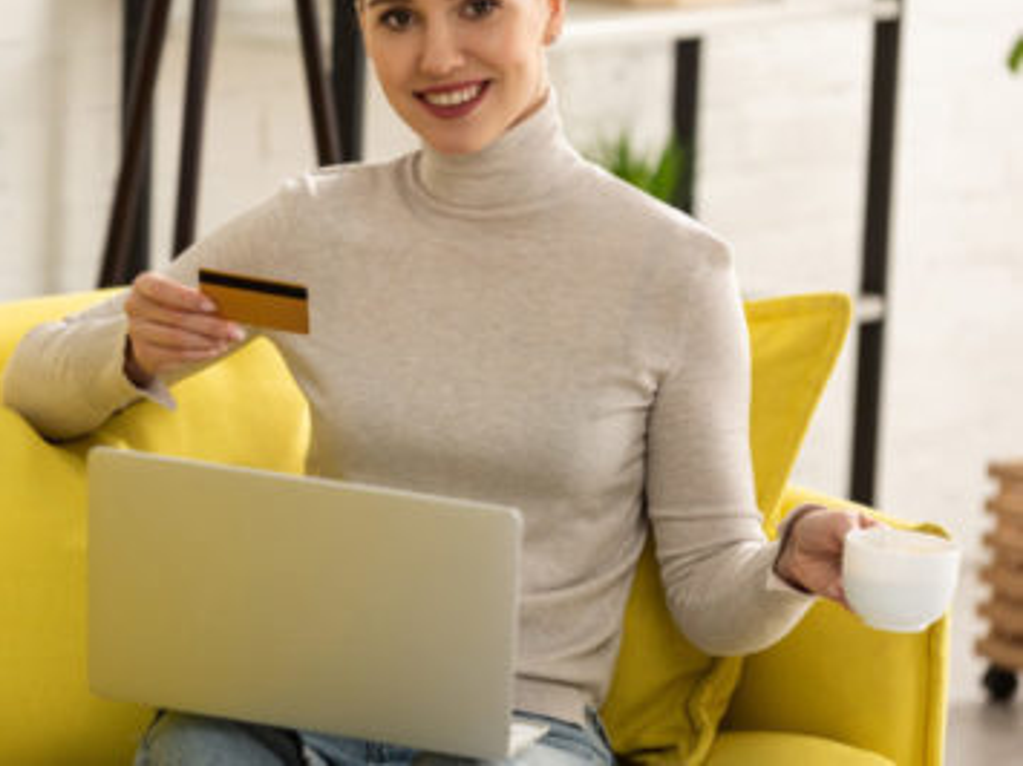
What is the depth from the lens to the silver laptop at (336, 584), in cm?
250.4
